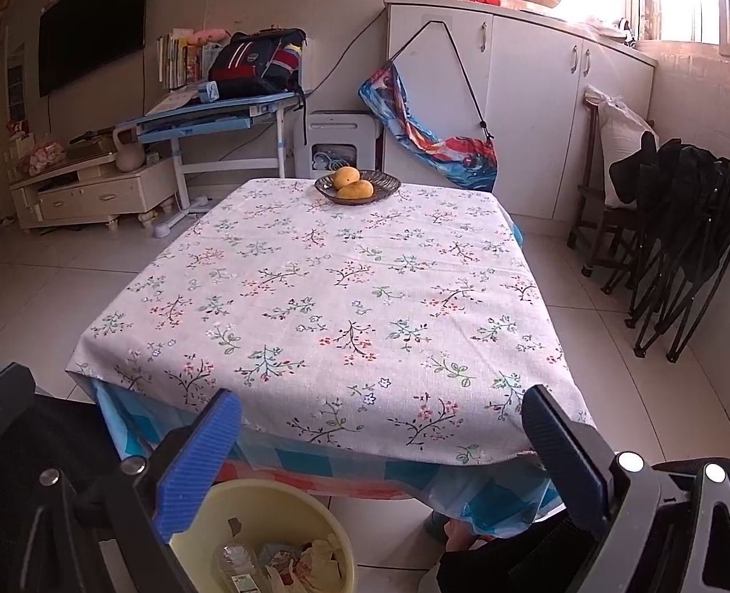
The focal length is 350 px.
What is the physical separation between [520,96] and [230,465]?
1480mm

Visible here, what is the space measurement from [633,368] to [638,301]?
0.358 metres

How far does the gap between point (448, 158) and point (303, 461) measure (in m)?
1.235

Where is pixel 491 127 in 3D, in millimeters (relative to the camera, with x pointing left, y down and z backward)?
(-504, -685, -1212)

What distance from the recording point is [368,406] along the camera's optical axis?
0.247 metres

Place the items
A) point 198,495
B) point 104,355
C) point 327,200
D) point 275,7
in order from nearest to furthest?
1. point 198,495
2. point 104,355
3. point 327,200
4. point 275,7

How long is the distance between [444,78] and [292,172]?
2.565 feet

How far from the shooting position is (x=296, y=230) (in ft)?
1.584

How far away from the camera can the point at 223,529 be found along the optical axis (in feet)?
1.196

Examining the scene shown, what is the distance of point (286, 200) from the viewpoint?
57.4cm

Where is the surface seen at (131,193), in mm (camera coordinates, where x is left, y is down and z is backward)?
(1168, -507, -1387)

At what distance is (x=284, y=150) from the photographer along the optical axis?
1.399 m

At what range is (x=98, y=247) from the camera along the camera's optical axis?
138.3 centimetres

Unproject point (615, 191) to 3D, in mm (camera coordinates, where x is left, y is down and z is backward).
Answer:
(-924, -391, -999)

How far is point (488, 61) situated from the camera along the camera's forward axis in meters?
1.049

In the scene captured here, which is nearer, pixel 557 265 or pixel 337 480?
pixel 337 480

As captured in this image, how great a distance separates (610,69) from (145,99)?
7.680 ft

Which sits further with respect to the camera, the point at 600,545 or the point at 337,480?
the point at 337,480

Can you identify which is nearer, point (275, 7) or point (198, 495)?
point (198, 495)

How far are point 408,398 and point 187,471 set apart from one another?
0.194 meters

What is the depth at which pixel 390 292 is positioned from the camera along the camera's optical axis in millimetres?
361

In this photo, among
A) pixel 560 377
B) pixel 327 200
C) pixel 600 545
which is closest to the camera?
pixel 600 545

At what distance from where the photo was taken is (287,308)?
34.0 centimetres
